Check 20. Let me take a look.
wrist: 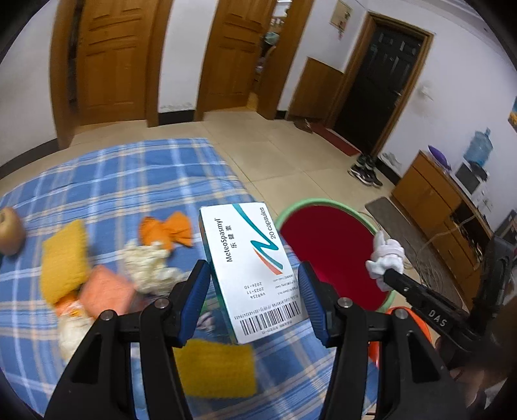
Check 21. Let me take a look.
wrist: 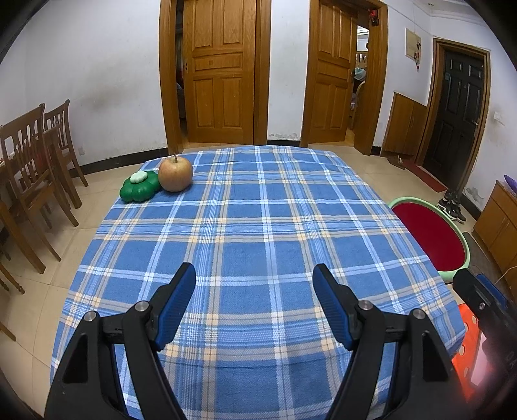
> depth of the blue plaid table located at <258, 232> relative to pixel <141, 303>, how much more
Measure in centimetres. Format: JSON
{"answer_cm": 20.9}
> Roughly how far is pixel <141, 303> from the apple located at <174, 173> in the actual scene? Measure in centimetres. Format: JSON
{"answer_cm": 29.4}
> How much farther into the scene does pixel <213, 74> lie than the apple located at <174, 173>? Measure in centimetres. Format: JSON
{"answer_cm": 133.1}
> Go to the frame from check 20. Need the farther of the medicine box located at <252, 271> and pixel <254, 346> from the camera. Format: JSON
{"answer": "pixel <254, 346>"}
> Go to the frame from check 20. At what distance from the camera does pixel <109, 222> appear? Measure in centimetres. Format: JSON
{"answer_cm": 21.3}
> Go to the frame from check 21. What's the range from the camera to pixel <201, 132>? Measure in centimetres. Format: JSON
{"answer_cm": 208.6}
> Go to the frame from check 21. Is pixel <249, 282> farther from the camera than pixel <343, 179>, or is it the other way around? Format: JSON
{"answer": "pixel <343, 179>"}
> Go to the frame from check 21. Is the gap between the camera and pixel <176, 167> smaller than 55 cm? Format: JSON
{"answer": true}
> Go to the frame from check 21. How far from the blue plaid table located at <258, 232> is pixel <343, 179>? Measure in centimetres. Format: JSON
{"answer_cm": 25.5}
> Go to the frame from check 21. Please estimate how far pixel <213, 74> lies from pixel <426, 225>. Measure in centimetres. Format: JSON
{"answer_cm": 213.9}
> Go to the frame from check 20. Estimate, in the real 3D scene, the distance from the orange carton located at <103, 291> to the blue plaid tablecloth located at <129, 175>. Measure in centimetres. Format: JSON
{"answer_cm": 21.6}
